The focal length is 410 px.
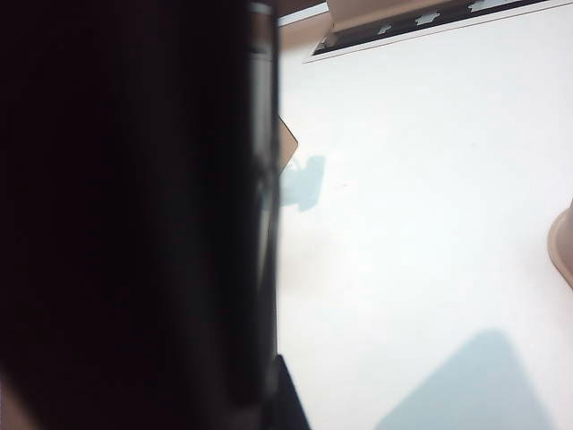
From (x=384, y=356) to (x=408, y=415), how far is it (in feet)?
0.140

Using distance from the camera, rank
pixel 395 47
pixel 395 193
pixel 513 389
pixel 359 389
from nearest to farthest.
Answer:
pixel 513 389
pixel 359 389
pixel 395 193
pixel 395 47

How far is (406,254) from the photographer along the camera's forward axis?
33.8cm

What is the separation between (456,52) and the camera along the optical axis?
0.476 metres

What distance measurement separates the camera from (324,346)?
32.4 centimetres

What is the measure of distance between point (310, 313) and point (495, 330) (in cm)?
14.4

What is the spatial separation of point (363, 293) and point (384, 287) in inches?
0.74

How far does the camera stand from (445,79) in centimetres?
45.5

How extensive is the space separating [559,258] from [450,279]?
7.0 cm

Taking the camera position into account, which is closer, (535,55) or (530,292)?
(530,292)

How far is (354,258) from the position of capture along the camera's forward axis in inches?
14.30

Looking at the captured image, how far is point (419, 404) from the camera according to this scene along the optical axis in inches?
10.33

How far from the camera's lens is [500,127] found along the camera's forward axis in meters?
0.371

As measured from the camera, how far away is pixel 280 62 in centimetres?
72.4

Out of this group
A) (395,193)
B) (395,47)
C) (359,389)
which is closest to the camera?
(359,389)

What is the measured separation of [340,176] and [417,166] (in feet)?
0.279

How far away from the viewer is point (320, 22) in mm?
742

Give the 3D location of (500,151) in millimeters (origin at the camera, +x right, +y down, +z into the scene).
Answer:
(181, -54, 354)

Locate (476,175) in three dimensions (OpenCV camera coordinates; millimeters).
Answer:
(159, -33, 352)

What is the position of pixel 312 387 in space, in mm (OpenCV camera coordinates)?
(16, 131, 307)

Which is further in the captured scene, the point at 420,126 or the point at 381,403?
the point at 420,126

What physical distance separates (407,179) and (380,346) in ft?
0.540
